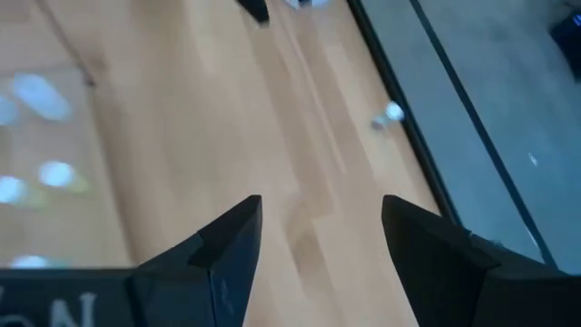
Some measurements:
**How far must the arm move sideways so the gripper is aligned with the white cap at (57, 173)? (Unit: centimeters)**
25.5 to the left

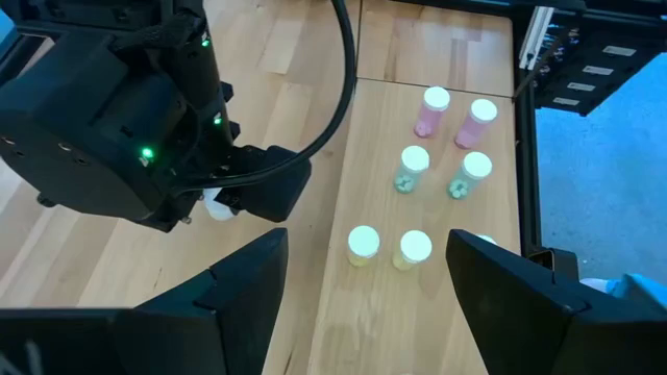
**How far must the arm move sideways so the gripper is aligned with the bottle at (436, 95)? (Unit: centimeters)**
9.2 to the right

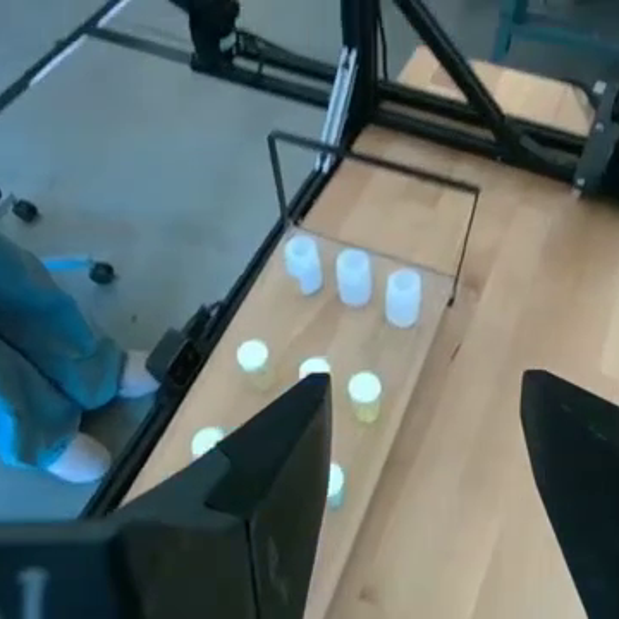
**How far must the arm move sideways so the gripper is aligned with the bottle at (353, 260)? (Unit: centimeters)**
3.6 to the left

